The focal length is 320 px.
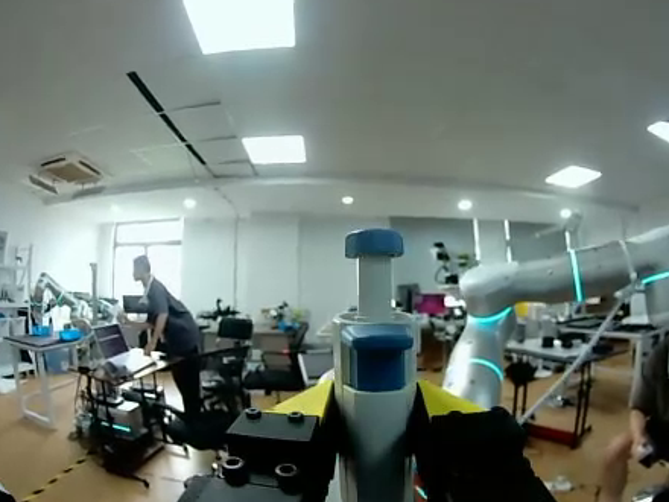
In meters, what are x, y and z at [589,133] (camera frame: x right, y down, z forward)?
(2.423, -1.197, 2.262)

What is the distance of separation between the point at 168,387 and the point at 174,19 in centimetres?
385.1

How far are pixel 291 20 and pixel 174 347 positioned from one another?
90.19 inches

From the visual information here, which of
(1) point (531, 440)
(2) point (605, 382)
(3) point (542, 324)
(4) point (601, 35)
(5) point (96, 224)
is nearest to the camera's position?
(4) point (601, 35)

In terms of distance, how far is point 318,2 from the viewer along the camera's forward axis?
1.32 m

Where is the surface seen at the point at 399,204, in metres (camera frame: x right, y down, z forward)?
(0.973, -0.708, 4.807)

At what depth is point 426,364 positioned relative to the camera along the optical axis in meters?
4.61

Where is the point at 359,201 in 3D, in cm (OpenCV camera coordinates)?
(36.3, -72.7, 471.2)

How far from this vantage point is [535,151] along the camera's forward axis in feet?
9.47

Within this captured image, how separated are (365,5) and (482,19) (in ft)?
2.15

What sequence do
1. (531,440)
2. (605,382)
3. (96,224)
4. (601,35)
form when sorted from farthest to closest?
(96,224), (605,382), (531,440), (601,35)

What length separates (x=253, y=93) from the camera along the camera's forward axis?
2164mm

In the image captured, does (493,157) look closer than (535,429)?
No

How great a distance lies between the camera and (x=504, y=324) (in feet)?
1.80

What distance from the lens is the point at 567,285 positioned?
1.548 feet

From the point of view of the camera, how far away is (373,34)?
1575 mm

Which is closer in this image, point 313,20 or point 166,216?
point 313,20

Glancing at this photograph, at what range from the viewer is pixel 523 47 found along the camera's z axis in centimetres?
146.9

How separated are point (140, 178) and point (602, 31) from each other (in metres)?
4.78

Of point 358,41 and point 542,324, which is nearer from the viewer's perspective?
point 358,41

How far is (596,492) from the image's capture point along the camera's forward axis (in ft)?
3.11

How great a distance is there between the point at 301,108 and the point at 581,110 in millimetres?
2372

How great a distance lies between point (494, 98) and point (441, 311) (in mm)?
3937
